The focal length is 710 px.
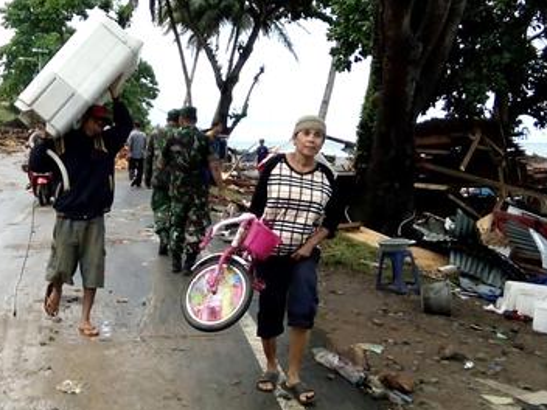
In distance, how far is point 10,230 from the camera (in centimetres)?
1078

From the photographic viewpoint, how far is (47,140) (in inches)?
195

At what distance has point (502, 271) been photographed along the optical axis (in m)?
8.36

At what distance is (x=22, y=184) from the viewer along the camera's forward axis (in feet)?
66.0

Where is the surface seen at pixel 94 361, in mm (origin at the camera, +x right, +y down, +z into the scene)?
(-1227, 1065, 4812)

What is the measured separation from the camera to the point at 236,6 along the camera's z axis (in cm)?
2670

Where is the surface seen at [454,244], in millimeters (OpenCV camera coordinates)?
(2317, 504, 9214)

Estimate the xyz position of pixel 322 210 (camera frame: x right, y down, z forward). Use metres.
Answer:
(0.29, 0.03, 4.23)

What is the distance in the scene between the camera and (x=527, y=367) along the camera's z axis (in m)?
5.54

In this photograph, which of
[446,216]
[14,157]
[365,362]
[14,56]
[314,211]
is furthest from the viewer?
[14,56]

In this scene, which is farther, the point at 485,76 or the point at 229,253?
the point at 485,76

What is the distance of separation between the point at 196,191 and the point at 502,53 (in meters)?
9.79

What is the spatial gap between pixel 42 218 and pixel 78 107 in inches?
313

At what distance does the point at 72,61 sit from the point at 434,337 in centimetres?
369

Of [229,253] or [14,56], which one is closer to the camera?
[229,253]

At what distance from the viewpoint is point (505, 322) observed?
6.97 m

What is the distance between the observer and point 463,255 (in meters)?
8.92

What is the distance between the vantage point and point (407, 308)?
704 centimetres

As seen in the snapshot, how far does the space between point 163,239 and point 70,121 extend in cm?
427

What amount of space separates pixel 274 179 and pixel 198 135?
3.52 metres

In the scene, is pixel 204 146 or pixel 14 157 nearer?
pixel 204 146

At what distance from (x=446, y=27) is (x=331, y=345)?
21.0 feet

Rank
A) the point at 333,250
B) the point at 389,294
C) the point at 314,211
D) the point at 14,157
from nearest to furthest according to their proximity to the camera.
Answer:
the point at 314,211, the point at 389,294, the point at 333,250, the point at 14,157
